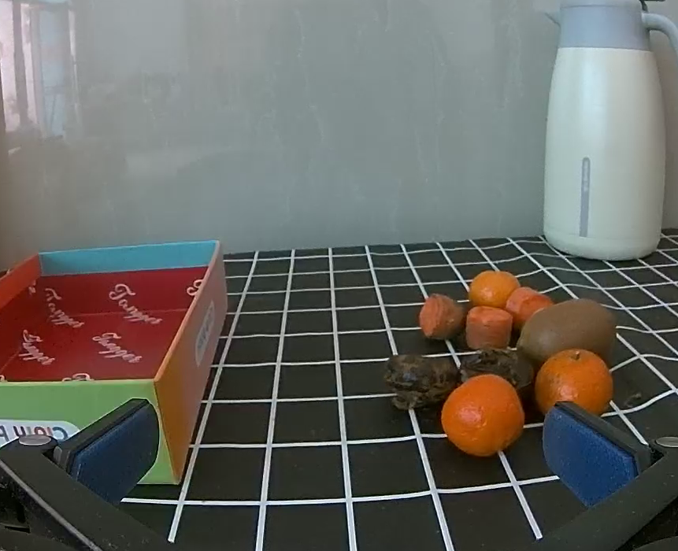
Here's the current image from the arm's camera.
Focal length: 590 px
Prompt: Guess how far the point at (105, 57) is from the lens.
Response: 58.6cm.

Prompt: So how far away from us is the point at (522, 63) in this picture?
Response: 59.0cm.

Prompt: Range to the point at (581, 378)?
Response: 27.4cm.

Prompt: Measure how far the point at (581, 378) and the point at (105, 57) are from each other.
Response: 57.3cm.

